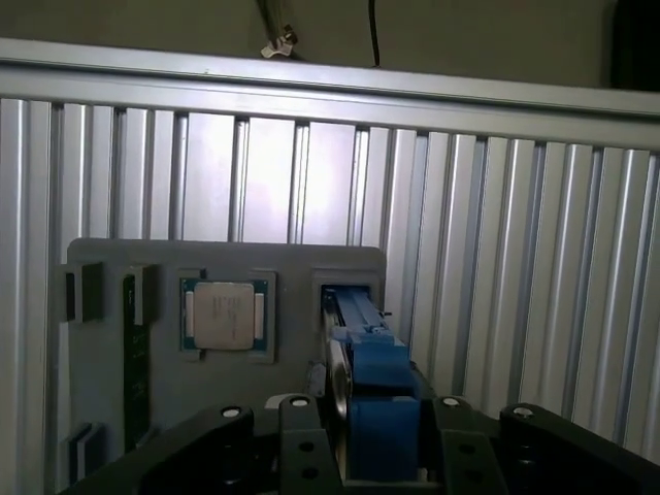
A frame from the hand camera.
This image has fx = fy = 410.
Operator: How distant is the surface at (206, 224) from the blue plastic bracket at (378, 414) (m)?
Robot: 0.187
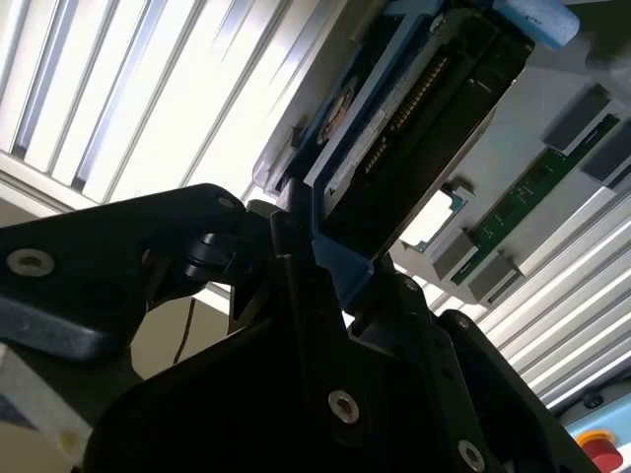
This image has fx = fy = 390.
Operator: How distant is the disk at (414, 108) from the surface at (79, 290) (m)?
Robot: 0.095
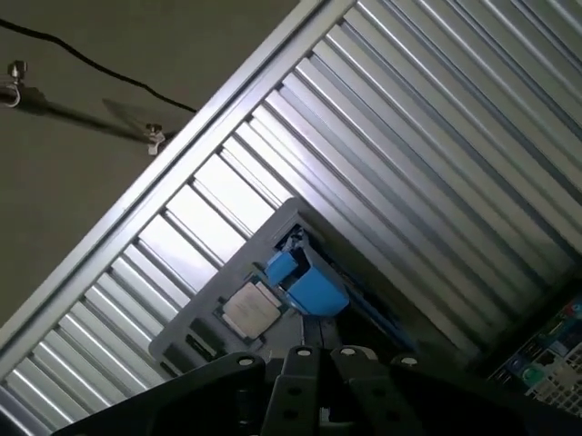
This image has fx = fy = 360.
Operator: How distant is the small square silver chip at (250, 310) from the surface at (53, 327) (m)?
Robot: 0.201
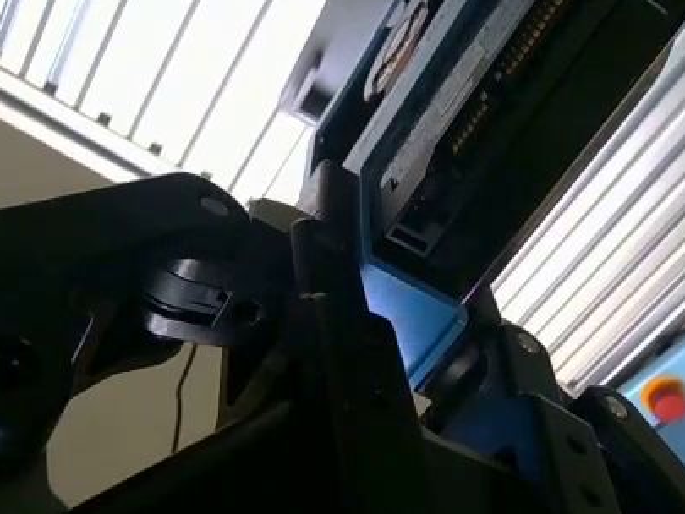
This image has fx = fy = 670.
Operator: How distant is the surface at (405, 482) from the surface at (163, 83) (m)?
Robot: 0.437
